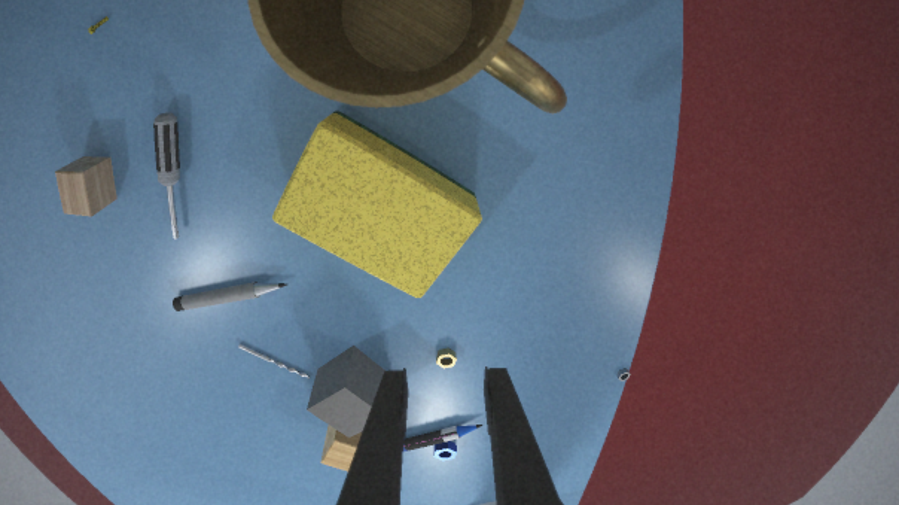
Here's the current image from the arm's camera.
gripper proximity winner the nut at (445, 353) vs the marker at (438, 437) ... The nut.
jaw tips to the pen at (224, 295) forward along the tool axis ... 10 centimeters.
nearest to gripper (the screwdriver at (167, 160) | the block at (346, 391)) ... The block.
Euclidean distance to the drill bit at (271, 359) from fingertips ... 20 centimeters.
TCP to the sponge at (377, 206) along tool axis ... 8 centimeters.
